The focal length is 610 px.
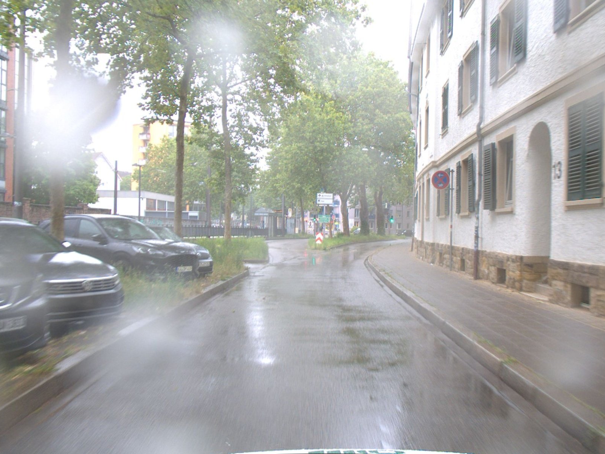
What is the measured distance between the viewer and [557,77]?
10935 millimetres

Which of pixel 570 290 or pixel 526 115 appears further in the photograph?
pixel 526 115

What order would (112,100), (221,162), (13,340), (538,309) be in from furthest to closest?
(221,162), (112,100), (538,309), (13,340)

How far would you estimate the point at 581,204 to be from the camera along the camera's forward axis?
9.89m

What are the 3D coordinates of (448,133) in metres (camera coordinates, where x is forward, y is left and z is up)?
(21.48, -5.18, 3.15)

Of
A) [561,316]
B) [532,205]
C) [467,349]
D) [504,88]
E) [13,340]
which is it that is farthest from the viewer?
[504,88]

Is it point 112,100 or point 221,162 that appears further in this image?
point 221,162

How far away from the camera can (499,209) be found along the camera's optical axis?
1439cm

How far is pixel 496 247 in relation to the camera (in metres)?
14.6

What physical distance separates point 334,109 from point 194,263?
42974 mm

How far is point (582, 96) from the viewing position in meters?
9.87

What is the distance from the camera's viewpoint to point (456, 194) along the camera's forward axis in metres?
19.5

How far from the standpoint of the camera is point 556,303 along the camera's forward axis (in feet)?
33.4

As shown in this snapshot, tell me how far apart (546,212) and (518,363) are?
7.03 m

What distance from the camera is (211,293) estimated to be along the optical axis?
13084 millimetres

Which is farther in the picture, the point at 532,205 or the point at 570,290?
the point at 532,205

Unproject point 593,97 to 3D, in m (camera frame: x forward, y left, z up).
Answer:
(9.44, -4.58, 1.95)

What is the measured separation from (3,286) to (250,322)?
4.06 meters

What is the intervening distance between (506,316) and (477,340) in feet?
5.55

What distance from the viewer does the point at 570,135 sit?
10329 millimetres

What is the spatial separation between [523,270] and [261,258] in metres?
15.4

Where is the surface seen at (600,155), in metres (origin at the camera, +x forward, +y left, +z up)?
(9.23, -4.58, 1.05)

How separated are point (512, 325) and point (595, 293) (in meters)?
2.13
